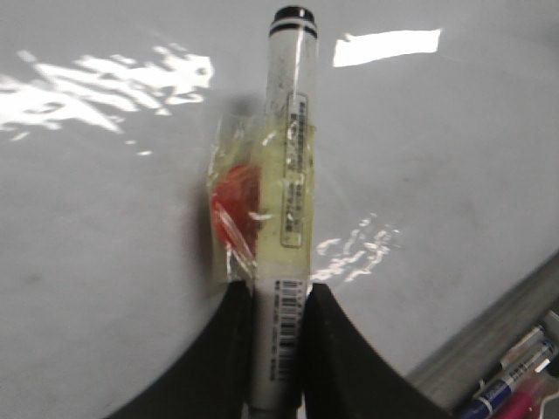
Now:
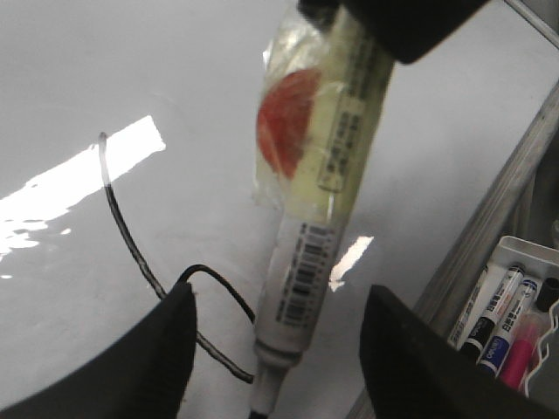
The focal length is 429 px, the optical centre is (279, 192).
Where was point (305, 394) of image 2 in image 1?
hidden
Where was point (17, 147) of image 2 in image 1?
out of view
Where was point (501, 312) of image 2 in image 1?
[512, 360]
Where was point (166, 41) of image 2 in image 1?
out of view
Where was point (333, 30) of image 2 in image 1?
moved
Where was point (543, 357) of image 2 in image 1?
[539, 417]
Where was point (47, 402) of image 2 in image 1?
on the gripper
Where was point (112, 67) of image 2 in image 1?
out of view
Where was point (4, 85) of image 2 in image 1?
out of view
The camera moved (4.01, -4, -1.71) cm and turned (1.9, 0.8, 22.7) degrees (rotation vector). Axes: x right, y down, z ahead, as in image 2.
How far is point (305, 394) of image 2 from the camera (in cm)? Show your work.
In image 1: hidden, so can't triangulate
Depth ≈ 18.1 cm
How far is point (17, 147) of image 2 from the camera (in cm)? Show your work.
In image 1: out of view, so can't triangulate
Depth ≈ 18.2 cm
